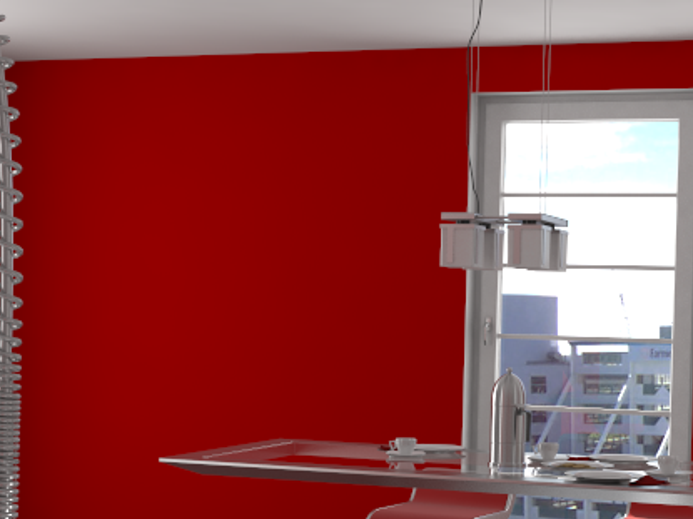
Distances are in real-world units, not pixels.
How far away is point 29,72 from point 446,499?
3221 millimetres

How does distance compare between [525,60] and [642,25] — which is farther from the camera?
[525,60]

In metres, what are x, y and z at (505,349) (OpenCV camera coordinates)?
(0.70, 0.40, 6.46)

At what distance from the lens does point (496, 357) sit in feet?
21.2

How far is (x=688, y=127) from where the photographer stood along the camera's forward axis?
20.2 feet

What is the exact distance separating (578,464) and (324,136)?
2.86 m

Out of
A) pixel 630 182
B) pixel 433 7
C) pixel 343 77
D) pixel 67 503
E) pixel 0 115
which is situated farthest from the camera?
pixel 67 503

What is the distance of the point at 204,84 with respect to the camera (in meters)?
6.95

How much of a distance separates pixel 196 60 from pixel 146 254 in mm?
925

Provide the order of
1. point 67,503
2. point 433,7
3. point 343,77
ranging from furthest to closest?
point 67,503 > point 343,77 > point 433,7

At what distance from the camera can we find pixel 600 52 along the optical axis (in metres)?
6.22

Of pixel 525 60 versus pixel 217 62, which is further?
pixel 217 62

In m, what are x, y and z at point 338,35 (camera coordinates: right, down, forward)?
(-0.03, -0.94, 6.34)

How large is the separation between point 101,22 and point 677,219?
8.28ft

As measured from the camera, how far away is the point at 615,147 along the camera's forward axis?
20.7 ft

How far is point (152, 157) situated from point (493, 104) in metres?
1.64

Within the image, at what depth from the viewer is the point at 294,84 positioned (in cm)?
677

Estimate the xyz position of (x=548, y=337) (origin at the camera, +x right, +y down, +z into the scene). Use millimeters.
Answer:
(877, 340, 6376)

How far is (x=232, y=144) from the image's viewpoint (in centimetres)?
688

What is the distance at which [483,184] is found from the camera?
6.54 m

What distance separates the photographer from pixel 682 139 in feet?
20.3

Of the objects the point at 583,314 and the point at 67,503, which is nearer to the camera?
the point at 583,314

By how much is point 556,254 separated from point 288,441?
1.19 metres
